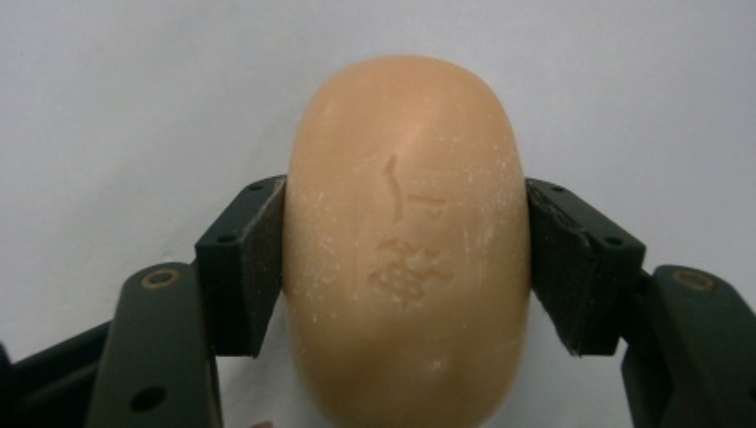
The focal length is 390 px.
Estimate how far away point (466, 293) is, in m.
0.078
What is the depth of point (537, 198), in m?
0.093
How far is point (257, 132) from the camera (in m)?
0.120
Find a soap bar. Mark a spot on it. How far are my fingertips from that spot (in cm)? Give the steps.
Where the fingertips would meet: at (395, 197), depth ~ 10.8 cm
Soap bar: at (407, 239), depth ~ 7.8 cm
Forward = object depth - fingertip depth = 7.8 - 10.8 = -3.0 cm
Right of the fingertips ~ 0.1 cm
Down from the fingertips ~ 1.0 cm
Total distance = sqrt(forward**2 + right**2 + down**2) = sqrt((-3.0)**2 + 0.1**2 + 1.0**2) = 3.2 cm
